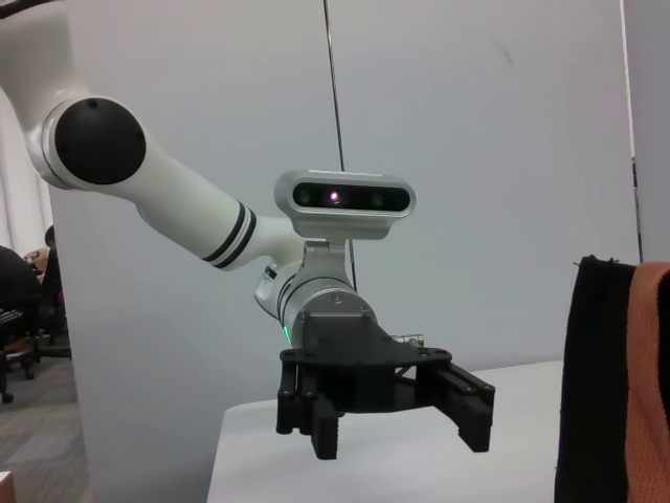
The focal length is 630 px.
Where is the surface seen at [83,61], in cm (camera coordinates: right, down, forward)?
(-33.8, -25.0, 83.6)

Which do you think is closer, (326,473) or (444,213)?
(326,473)

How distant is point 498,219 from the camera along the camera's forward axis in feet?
2.984

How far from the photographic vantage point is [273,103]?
0.865 m

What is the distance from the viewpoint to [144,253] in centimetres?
86.4

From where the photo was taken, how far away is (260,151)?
2.851ft

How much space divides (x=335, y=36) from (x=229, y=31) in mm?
142

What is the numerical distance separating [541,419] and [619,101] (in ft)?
1.601

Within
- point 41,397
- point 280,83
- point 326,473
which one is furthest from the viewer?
point 41,397

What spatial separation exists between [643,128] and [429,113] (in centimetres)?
29.8

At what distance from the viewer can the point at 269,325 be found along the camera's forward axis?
0.890 metres

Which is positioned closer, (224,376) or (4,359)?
(224,376)

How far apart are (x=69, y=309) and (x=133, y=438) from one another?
0.198 metres

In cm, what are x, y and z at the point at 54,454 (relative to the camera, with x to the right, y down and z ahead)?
(-111.5, 78.1, 248.8)

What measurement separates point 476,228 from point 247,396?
0.403 m

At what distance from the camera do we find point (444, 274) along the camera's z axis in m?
0.909

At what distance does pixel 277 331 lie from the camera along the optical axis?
89.2cm

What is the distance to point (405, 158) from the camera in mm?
888

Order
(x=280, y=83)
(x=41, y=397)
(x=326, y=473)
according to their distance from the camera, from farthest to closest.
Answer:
(x=41, y=397) > (x=280, y=83) > (x=326, y=473)

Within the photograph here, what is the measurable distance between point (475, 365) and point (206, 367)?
0.385 meters

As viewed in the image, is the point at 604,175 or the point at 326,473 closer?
the point at 326,473

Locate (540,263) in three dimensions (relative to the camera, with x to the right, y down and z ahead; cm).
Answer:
(28.7, 1.5, 92.1)

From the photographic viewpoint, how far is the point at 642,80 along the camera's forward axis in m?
0.882
